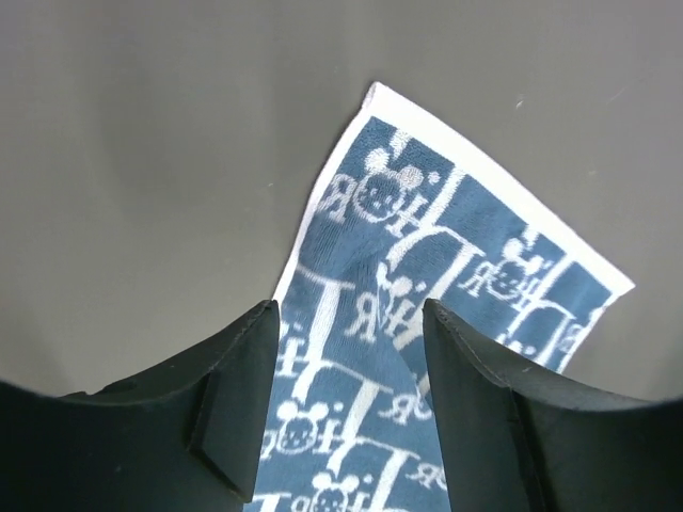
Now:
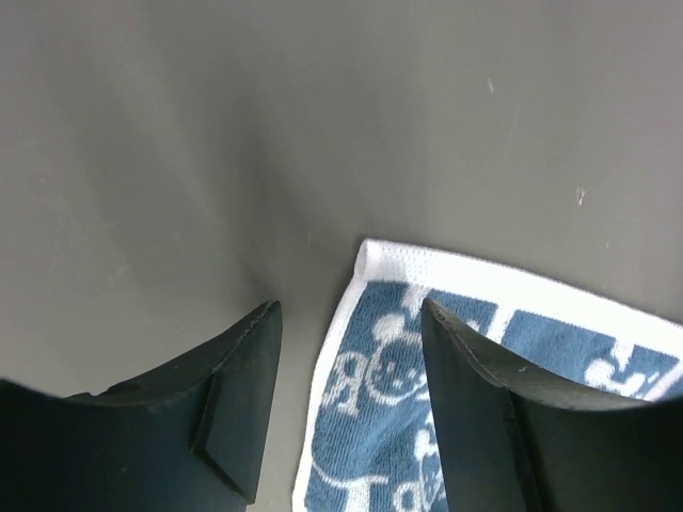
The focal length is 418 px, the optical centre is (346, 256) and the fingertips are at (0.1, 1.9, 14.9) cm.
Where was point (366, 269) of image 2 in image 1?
[372, 103]
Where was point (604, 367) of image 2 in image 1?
[517, 245]
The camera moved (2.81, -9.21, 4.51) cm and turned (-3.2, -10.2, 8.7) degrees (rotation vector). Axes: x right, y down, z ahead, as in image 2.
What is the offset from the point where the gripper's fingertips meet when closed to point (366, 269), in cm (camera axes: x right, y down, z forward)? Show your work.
Same point in image 1: (372, 103)
Lens distortion: small
Without the rotation = (372, 103) rotated by (3.2, 10.2, -8.7) degrees = (423, 64)
Disparity in y = 64 - 269 = -205 px
Pixels from centre = 64 - 256 = -192 px
Depth = (focal length * move down - pixels from centre * move ahead) / disparity = (418 * (-9.21) - (-192) * 4.51) / (-205) = (-3849.78 - (-865.92)) / (-205) = -2983.86 / (-205) = 14.6 cm
Right of the camera = (x - centre x) * depth / focal length = (366 - 346) * 14.6 / 418 = 0.7 cm
Down from the camera = (y - centre y) * depth / focal length = (269 - 256) * 14.6 / 418 = 0.5 cm
Offset = (right, down, depth) - fingertips = (0.7, 0.5, 14.6) - (0.1, 1.9, 14.9) = (0.6, -1.4, -0.3) cm
Is that point where the fingertips would close? maybe
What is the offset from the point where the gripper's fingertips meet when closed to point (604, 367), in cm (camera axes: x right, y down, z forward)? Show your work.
Same point in image 1: (517, 245)
Lens distortion: small
Without the rotation = (517, 245) rotated by (3.2, 10.2, -8.7) degrees = (607, 185)
Disparity in y = 185 - 367 = -182 px
Pixels from centre = 185 - 256 = -71 px
Depth = (focal length * move down - pixels from centre * move ahead) / disparity = (418 * (-9.21) - (-71) * 4.51) / (-182) = (-3849.78 - (-320.21)) / (-182) = -3529.57 / (-182) = 19.4 cm
Right of the camera = (x - centre x) * depth / focal length = (604 - 346) * 19.4 / 418 = 12.0 cm
Down from the camera = (y - centre y) * depth / focal length = (367 - 256) * 19.4 / 418 = 5.2 cm
Offset = (right, down, depth) - fingertips = (12.0, 5.2, 19.4) - (0.1, 1.9, 14.9) = (11.9, 3.3, 4.5) cm
Is that point where the fingertips would close? no
